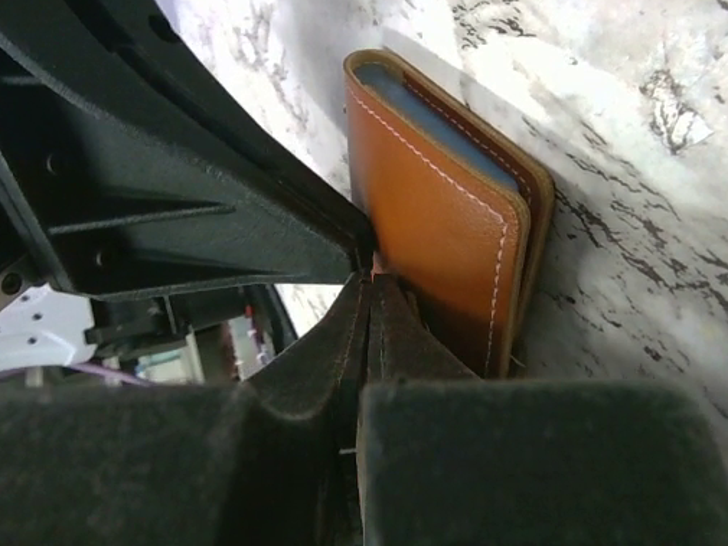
Determine whether the card holder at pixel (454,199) is within 29 mm of the end-effector fingertips. Format: JSON
Answer: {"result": false}
